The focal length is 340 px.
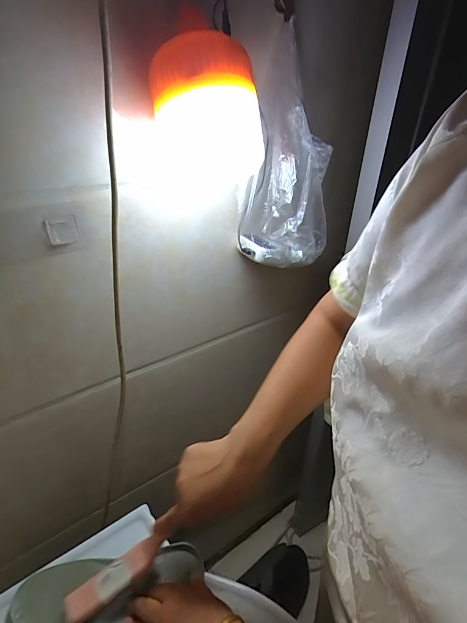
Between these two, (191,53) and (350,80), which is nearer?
(191,53)

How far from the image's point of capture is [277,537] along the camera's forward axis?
112.3 cm

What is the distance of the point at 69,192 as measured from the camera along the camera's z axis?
15.79 inches

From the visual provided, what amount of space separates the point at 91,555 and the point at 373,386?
452 millimetres

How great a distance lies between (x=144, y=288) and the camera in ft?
1.696

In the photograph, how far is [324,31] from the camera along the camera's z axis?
1.647ft

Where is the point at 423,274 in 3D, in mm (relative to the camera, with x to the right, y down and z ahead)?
(118, -23, 212)

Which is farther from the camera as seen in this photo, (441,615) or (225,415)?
(225,415)

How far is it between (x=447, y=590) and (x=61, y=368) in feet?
1.639

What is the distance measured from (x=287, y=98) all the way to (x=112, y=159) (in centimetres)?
29.0

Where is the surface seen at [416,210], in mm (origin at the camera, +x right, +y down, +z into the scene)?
(122, -67, 227)

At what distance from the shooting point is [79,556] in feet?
1.482

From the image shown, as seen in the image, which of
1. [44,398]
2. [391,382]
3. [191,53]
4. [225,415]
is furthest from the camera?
[225,415]

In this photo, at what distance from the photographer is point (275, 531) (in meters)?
1.134

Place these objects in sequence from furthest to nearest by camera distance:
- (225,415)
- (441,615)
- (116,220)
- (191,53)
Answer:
1. (225,415)
2. (116,220)
3. (191,53)
4. (441,615)

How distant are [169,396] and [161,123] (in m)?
0.450

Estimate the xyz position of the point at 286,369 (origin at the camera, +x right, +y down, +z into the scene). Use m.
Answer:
(0.061, 0.067, 0.392)

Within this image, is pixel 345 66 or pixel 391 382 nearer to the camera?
pixel 391 382

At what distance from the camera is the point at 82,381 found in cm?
52.9

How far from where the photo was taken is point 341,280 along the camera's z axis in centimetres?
35.1

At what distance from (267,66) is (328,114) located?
0.560 ft

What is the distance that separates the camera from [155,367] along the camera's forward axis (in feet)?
1.965

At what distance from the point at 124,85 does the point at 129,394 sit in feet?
1.473
